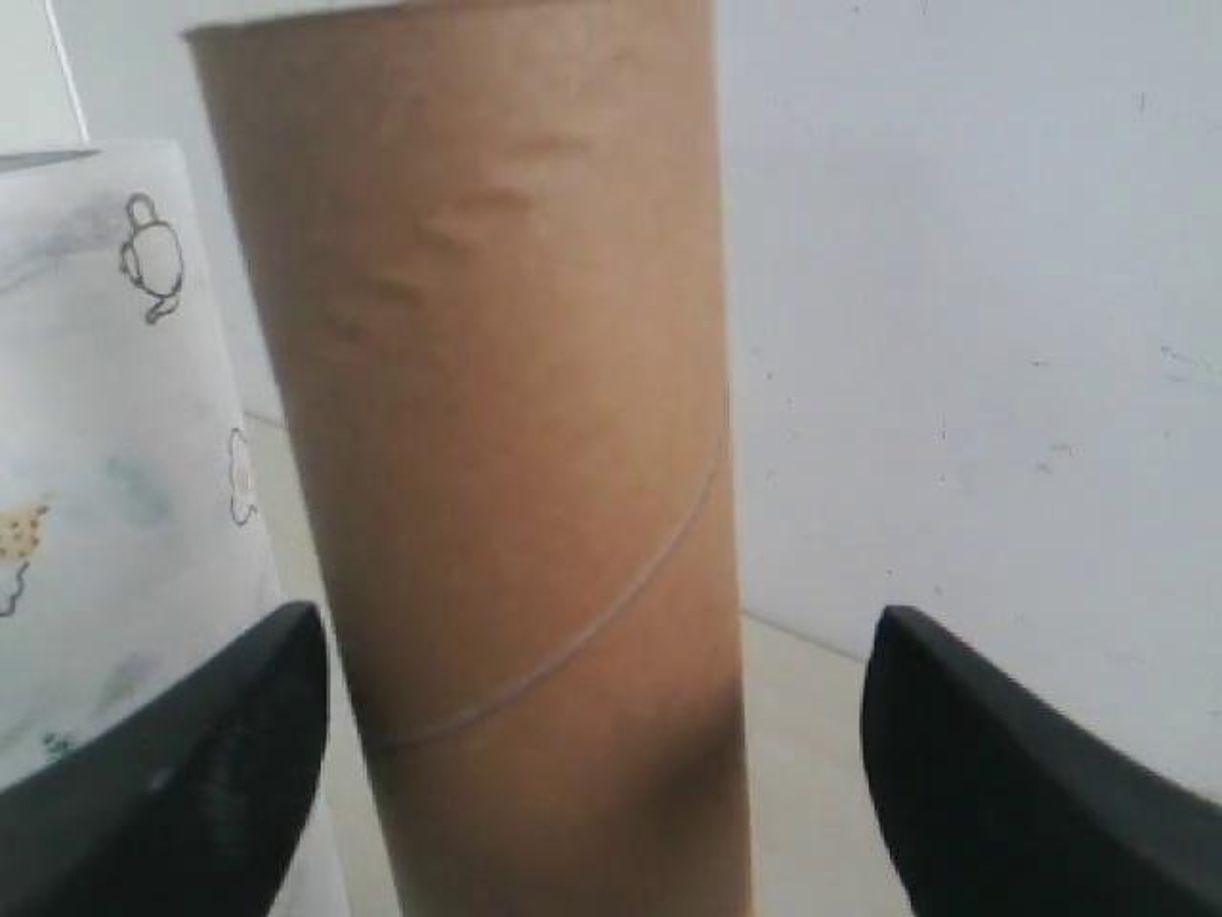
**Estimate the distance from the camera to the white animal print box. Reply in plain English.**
Estimated at 21.0 centimetres.

